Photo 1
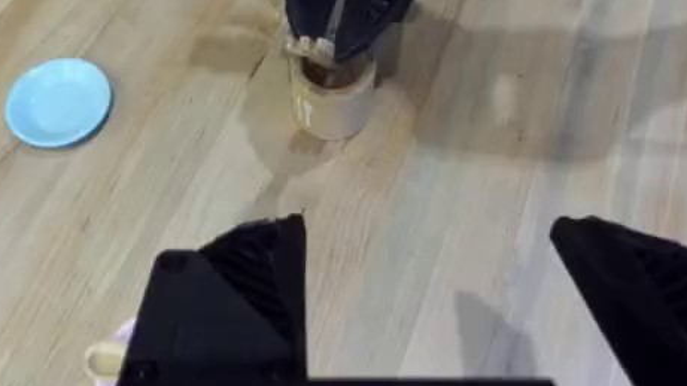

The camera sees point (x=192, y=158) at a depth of 39.7 centimeters.
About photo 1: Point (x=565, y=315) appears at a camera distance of 36.2 centimeters.
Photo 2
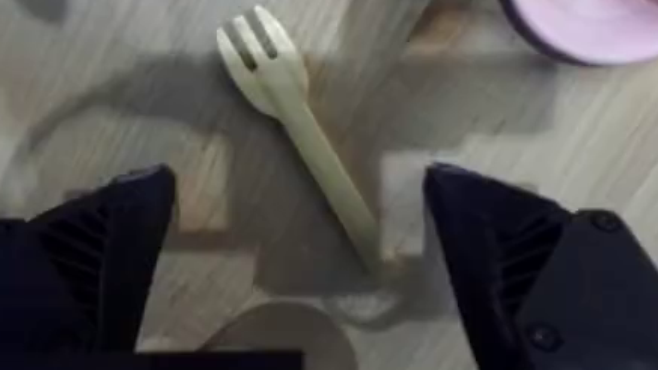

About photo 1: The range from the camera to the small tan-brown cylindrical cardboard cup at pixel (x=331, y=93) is 35.6 centimeters.
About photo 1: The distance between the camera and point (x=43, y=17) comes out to 44.6 centimeters.
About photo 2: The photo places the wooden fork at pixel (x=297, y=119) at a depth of 19.9 centimeters.
